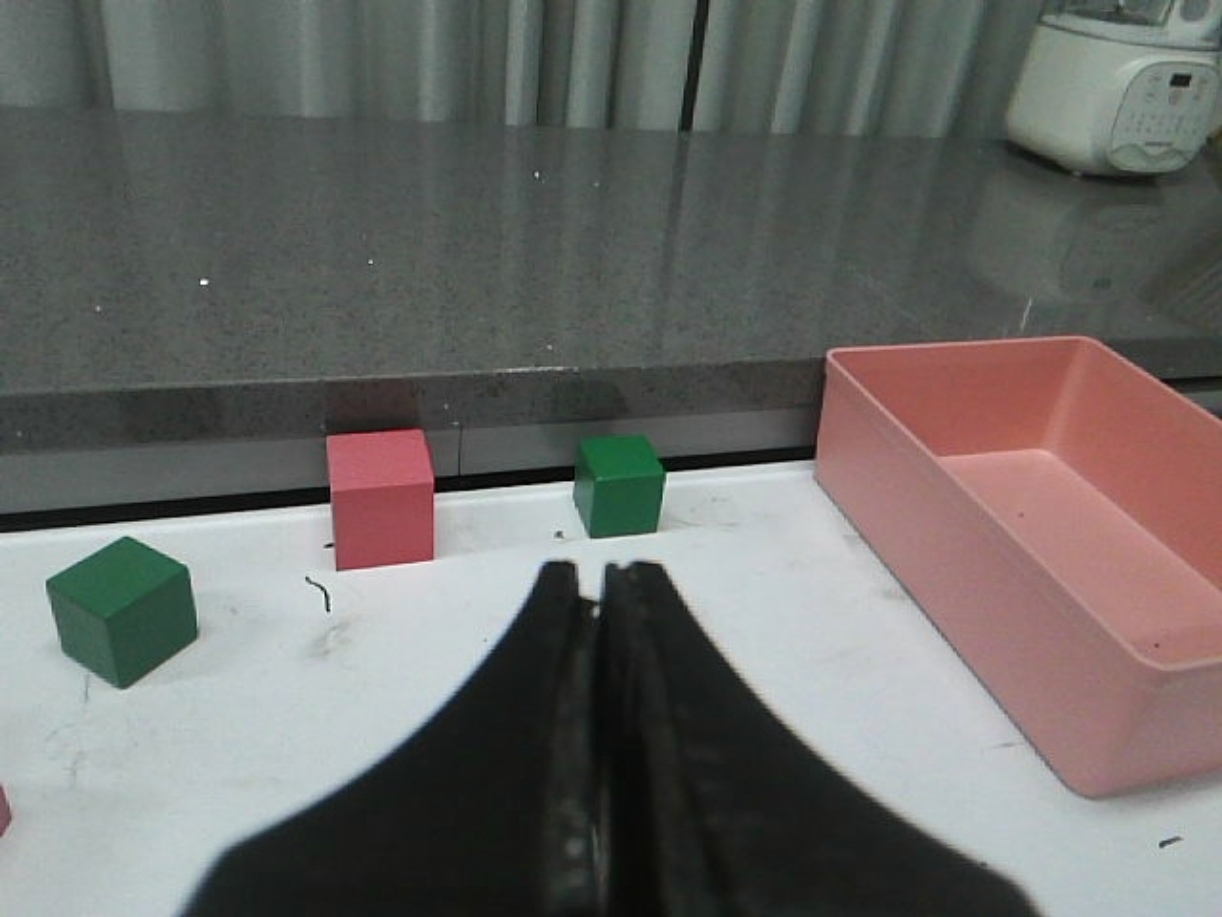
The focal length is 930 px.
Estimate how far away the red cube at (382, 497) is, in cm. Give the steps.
Actual span ≈ 8.2 cm
Endpoints: (378, 433), (388, 564)
Span in pixels = √((388 - 378)² + (564 - 433)²) = 131 px
Distance = focal length × actual span / span in pixels = 930 × 8.2 / 131 = 58.2 cm
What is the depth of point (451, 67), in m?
1.128
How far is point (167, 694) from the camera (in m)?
0.479
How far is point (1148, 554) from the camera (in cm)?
66.6
